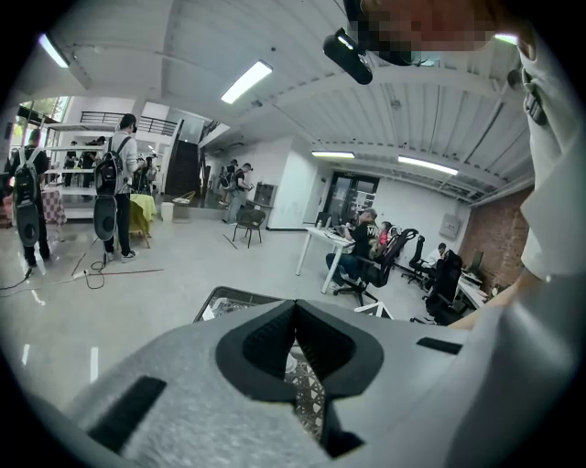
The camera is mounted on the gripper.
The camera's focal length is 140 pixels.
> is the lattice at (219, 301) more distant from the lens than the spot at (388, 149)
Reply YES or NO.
NO
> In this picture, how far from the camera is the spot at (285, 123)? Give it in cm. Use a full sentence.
The spot at (285, 123) has a depth from the camera of 283.1 cm.
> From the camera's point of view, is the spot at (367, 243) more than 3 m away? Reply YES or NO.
NO
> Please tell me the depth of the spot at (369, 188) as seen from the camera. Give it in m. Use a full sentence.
The estimated depth of the spot at (369, 188) from the camera is 4.100 m.
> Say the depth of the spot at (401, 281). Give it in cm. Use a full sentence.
The spot at (401, 281) lies at roughly 268.7 cm from the camera.
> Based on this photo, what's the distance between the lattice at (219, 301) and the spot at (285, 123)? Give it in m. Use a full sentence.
In the real scene, the lattice at (219, 301) and the spot at (285, 123) are separated by 3.747 m, point to point.
